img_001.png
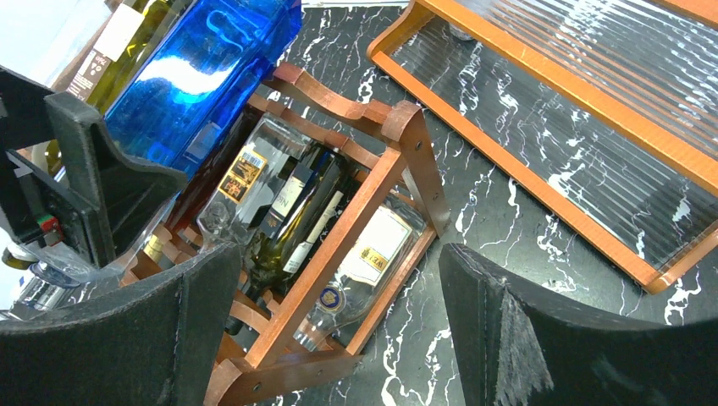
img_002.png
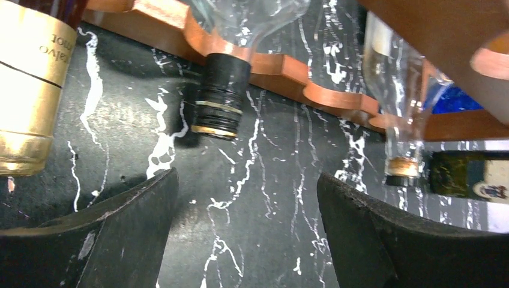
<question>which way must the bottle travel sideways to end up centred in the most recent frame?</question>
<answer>Left.</answer>
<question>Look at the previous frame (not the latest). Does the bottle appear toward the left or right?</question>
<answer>Left.</answer>
